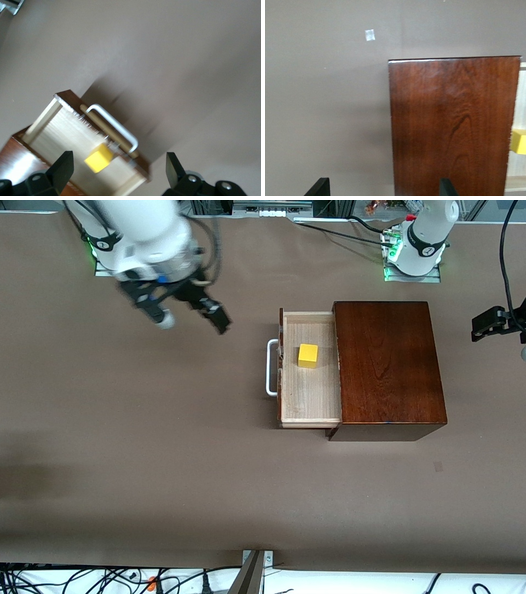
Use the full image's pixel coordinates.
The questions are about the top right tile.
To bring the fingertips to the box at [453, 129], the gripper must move 128mm to the right, 6mm up and 226mm forward.
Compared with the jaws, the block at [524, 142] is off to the right.
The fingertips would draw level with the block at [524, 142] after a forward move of 274mm.
